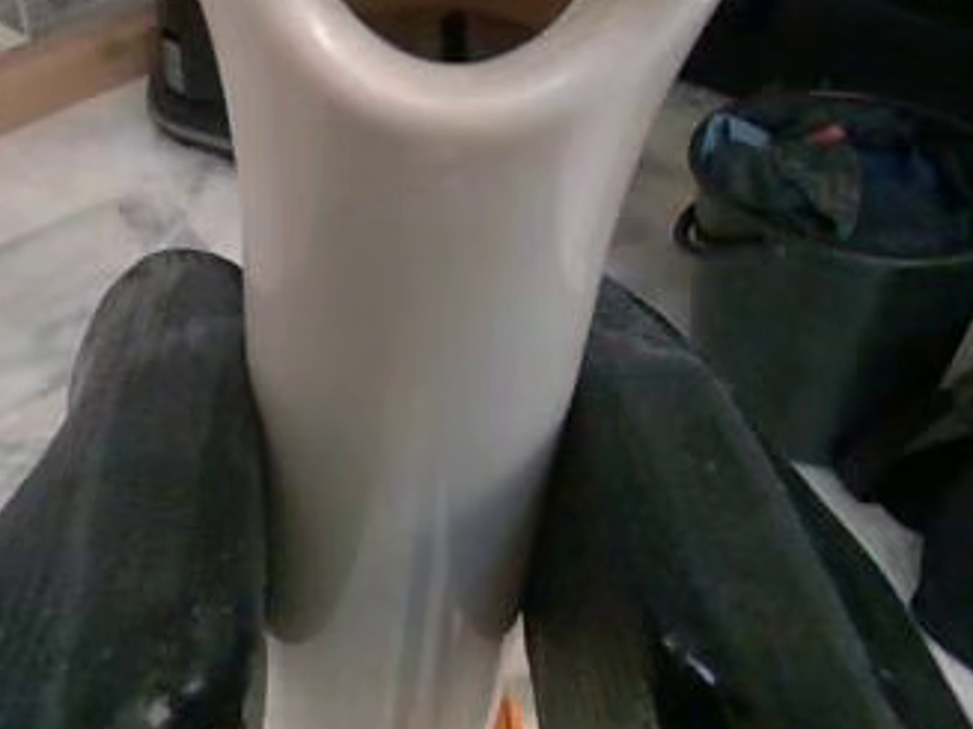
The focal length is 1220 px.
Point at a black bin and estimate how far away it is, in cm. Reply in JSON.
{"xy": [831, 328], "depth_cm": 98.7}
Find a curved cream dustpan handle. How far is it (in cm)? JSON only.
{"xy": [426, 203], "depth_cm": 6.1}
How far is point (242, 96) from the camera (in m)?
0.06
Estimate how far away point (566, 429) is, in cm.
7.8
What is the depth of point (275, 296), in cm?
6.9
